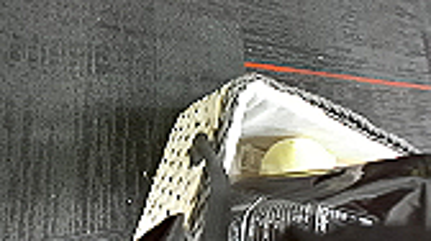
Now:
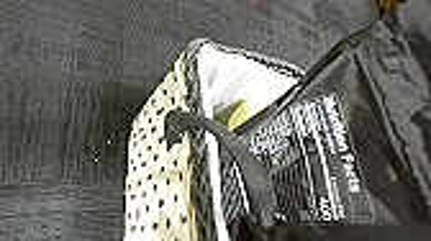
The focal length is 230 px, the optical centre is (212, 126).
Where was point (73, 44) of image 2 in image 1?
[88, 41]
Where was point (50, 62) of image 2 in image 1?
[59, 69]
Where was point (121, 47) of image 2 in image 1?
[154, 37]
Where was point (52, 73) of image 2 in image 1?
[63, 83]
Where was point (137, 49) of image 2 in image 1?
[175, 39]
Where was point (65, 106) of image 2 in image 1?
[83, 128]
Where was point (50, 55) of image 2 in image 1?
[58, 58]
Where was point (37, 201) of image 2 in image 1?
out of view
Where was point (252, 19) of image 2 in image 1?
out of view
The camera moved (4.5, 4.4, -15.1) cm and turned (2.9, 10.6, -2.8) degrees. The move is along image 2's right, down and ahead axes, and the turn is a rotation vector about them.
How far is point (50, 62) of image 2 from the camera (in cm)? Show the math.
Match in image 1: (59, 69)
Lens distortion: small
With the camera's turn undone = (59, 69) rotated by (-2.9, -10.6, 2.8) degrees = (-6, 64)
Disparity in x = -6 − 50 = -56 px
Pixels from centre = -6 − 212 = -218 px
Depth = (focal length × move right − pixels from centre × move ahead) / disparity = (230 × 4.5 − (-218) × (-15.1)) / (-56) = (1035 − 3291.8) / (-56) = -2256.8 / (-56) = 40.3 cm
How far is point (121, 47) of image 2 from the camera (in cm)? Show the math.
Match in image 1: (154, 37)
Lens distortion: small
With the camera's turn undone = (154, 37) rotated by (-2.9, -10.6, 2.8) degrees = (112, 41)
Disparity in x = 112 − 121 = -9 px, too small to triangulate
Depth ≈ 49.5 cm
